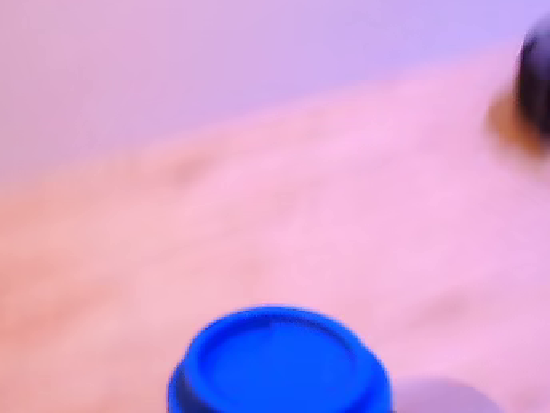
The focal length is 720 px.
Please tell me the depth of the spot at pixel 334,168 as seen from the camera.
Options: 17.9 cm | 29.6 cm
29.6 cm
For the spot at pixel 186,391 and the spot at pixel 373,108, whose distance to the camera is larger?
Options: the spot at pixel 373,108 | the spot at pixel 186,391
the spot at pixel 373,108
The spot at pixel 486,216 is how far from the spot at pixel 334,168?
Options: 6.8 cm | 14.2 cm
6.8 cm
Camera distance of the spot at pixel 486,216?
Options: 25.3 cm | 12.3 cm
25.3 cm
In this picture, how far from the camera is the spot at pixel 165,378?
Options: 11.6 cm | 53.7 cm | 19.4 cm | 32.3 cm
19.4 cm
